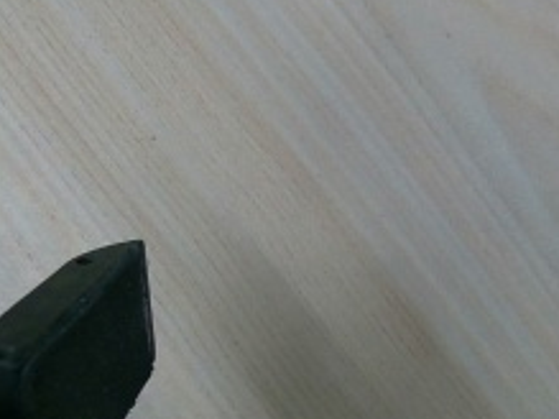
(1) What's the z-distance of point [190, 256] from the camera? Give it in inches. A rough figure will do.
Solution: I'd estimate 5 in.
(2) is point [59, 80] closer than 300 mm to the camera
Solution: yes
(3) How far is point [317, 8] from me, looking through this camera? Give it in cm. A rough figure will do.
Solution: Roughly 15 cm.
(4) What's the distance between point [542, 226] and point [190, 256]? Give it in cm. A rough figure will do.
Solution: Estimated: 9 cm.
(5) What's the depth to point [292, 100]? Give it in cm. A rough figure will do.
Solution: Roughly 14 cm.
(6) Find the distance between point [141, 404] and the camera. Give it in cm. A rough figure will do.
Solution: 13 cm or so.
